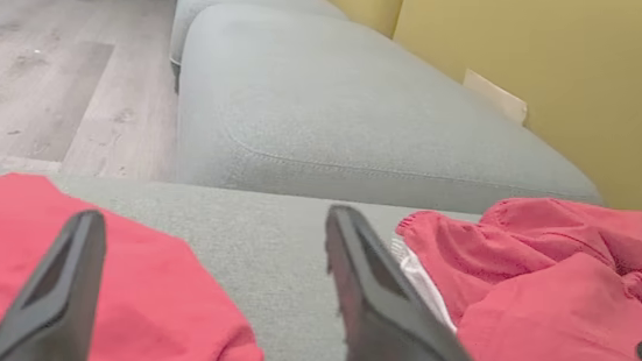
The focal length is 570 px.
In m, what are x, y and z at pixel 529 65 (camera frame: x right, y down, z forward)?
(0.374, -0.211, 1.126)

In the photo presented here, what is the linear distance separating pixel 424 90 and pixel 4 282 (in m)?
0.868

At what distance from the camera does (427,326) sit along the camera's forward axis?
0.079 meters

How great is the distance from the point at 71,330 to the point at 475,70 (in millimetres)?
1300

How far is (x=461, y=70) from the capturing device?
4.444 feet

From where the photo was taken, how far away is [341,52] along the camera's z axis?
3.843ft

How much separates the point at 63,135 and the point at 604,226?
1.263m

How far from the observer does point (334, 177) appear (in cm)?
71.7

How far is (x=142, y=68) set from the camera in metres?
2.050

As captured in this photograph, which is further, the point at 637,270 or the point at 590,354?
the point at 637,270

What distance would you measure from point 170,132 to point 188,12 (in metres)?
0.443

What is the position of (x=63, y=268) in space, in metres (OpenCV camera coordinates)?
(-0.039, 0.014, 0.082)

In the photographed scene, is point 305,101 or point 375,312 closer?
point 375,312

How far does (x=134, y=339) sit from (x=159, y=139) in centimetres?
131.5

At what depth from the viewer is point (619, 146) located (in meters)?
0.904

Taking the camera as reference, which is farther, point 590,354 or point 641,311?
point 641,311

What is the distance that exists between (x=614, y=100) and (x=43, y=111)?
1.328 m

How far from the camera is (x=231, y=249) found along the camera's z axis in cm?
39.0

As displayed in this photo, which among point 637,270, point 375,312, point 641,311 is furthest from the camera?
point 637,270

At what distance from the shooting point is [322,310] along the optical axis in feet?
1.150

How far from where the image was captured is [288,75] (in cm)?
93.1

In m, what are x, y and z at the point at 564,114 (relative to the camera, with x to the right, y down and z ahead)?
(0.391, -0.108, 1.017)

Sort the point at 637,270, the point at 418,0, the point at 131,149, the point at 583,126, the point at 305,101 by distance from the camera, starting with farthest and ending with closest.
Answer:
the point at 418,0, the point at 131,149, the point at 583,126, the point at 305,101, the point at 637,270
